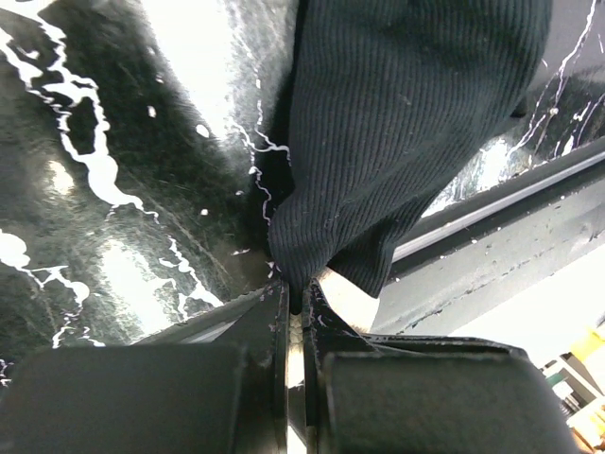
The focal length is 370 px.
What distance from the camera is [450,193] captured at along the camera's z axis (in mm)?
194

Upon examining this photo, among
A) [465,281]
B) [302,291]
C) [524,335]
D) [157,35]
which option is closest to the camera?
[157,35]

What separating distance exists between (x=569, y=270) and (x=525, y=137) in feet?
0.843

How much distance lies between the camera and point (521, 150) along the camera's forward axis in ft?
0.659

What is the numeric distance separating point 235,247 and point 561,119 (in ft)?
0.623

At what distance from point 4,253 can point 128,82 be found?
6.1 cm

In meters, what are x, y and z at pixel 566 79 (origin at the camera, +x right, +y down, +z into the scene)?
(0.130, -0.074, 0.180)

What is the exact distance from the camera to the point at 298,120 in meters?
0.119

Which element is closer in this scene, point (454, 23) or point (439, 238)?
point (454, 23)

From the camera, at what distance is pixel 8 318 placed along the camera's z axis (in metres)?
0.118

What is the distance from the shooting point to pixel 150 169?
0.109 metres

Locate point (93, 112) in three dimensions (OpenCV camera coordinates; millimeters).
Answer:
(-54, -30, 93)

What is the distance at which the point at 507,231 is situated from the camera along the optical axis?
250 millimetres

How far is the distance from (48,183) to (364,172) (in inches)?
3.65

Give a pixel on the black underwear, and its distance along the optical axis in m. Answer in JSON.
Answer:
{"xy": [406, 122], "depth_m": 0.118}

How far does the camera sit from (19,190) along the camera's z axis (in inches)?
3.78

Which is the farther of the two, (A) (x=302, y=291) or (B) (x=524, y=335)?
(B) (x=524, y=335)

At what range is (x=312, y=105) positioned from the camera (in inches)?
4.59
